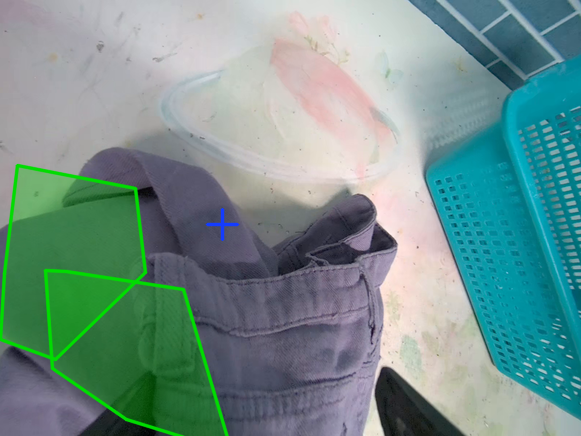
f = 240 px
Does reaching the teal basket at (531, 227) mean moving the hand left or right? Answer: right
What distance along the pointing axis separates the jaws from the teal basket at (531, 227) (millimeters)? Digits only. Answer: 144
